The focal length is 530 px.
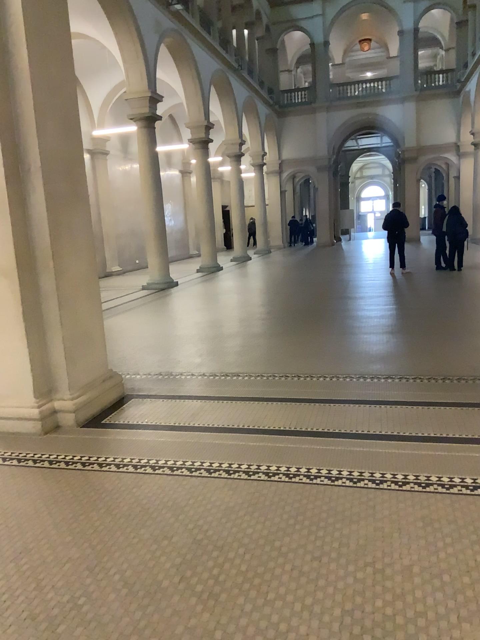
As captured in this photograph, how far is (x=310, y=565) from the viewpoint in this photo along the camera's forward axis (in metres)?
2.36

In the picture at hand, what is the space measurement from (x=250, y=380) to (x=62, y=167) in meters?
2.46

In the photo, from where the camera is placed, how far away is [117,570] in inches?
94.3

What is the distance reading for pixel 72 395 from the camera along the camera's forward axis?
436 cm

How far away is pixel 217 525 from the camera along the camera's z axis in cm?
271

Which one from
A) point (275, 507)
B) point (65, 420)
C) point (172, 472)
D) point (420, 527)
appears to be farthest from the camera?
point (65, 420)

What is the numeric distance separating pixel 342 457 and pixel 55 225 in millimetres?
2750

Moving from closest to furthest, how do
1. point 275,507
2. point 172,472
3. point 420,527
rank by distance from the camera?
point 420,527 < point 275,507 < point 172,472

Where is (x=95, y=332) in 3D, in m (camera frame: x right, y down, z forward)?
(-1.29, 0.18, 4.77)

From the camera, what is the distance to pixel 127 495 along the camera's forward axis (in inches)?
121

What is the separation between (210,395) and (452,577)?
110 inches

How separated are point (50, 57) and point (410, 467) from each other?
3.87 m

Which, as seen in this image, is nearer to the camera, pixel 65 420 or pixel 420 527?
pixel 420 527

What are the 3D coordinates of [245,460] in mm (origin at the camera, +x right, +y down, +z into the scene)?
(39, 958, 3455)

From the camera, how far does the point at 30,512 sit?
295 cm

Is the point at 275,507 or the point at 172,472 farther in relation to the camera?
the point at 172,472

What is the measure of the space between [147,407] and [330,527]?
2306 millimetres

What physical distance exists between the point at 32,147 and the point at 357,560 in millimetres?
3535

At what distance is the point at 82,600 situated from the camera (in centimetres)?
222

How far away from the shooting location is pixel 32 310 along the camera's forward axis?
4125 millimetres

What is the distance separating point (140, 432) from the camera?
13.3ft

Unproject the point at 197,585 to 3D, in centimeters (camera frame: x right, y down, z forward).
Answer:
(-18, 117, 228)
